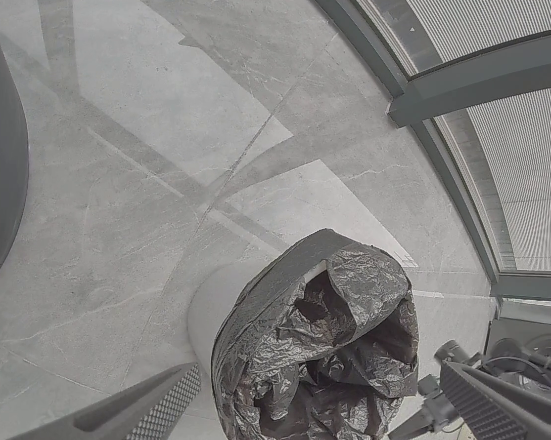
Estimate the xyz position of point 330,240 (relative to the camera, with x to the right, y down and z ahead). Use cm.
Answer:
(4.5, 1.7, 20.5)

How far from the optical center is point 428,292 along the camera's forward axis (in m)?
0.762

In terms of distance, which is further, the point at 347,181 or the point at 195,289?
the point at 347,181

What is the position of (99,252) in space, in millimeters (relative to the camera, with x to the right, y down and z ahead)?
(-230, 38, 305)

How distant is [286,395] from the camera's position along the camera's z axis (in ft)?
0.521

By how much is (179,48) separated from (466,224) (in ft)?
4.181

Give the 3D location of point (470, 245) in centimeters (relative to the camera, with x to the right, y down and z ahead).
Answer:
(97.2, 11.6, 105.4)

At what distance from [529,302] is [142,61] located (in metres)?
2.256

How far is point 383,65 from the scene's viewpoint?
25.10 inches

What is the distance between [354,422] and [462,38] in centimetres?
88.2

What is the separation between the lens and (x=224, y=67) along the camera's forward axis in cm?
41.8

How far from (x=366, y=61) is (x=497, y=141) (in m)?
0.534

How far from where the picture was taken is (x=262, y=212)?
442 mm

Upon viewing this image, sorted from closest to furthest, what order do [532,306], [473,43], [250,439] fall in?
[250,439]
[473,43]
[532,306]

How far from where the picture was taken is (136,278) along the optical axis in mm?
328

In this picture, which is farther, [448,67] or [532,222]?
[532,222]

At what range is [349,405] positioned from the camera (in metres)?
0.244

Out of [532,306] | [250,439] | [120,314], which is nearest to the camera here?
[250,439]

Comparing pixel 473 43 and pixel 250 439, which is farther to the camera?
pixel 473 43

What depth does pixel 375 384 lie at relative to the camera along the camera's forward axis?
0.745 feet

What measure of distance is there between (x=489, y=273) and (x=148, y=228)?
5.739ft

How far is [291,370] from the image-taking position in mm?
159

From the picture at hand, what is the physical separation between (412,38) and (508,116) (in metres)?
0.390
